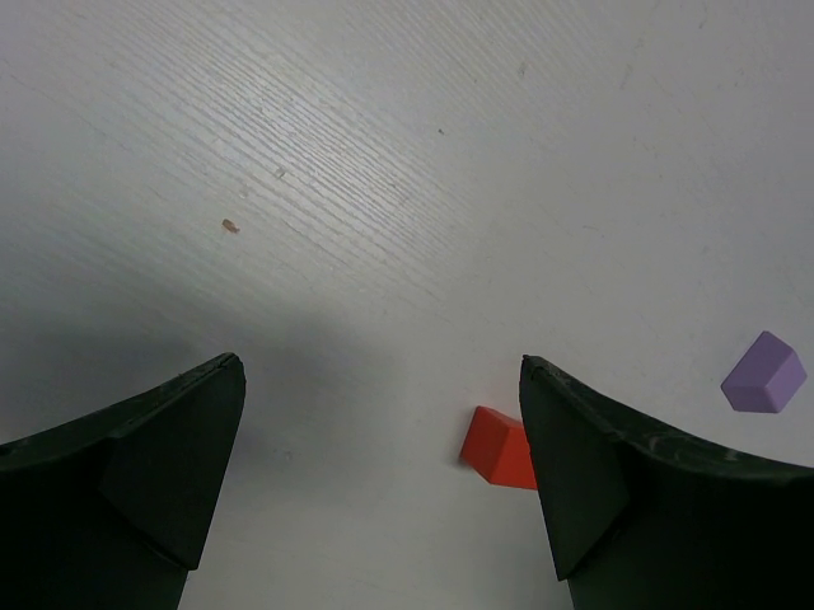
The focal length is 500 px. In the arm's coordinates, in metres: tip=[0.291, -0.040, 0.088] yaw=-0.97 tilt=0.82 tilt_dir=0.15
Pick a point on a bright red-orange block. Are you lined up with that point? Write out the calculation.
Bright red-orange block: pixel (496, 445)
Spot straight below the gripper: (312, 321)
Offset right in the picture ≈ 0.082 m
Offset up in the picture ≈ -0.062 m
Picture right, in the arm's axes = (cos(yaw), sin(yaw)) = (cos(-0.97), sin(-0.97)) = (0.565, -0.825)
Picture up, in the arm's axes = (-sin(yaw), cos(yaw)) = (0.825, 0.565)
Move = offset right × picture right + offset up × picture up = 0.082 × (0.565, -0.825) + (-0.062) × (0.825, 0.565) = (-0.005, -0.103) m
New position = tip + move = (0.291, -0.040) + (-0.005, -0.103) = (0.286, -0.143) m
Distance to move = √((-0.005)² + (-0.103)²) = 0.103 m
Lined up (within 0.02 m)? 0.103 ≥ 0.02, so no
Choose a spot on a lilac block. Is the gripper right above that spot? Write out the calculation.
Lilac block: pixel (770, 374)
Spot straight below the gripper: (312, 321)
Offset right in the picture ≈ 0.292 m
Offset up in the picture ≈ -0.053 m
Picture right, in the arm's axes = (cos(yaw), sin(yaw)) = (cos(-0.97), sin(-0.97)) = (0.565, -0.825)
Picture up, in the arm's axes = (-sin(yaw), cos(yaw)) = (0.825, 0.565)
Move = offset right × picture right + offset up × picture up = 0.292 × (0.565, -0.825) + (-0.053) × (0.825, 0.565) = (0.121, -0.271) m
New position = tip + move = (0.291, -0.040) + (0.121, -0.271) = (0.412, -0.311) m
Distance to move = √(0.121² + (-0.271)²) = 0.297 m
Lined up (within 0.02 m)? 0.297 ≥ 0.02, so no
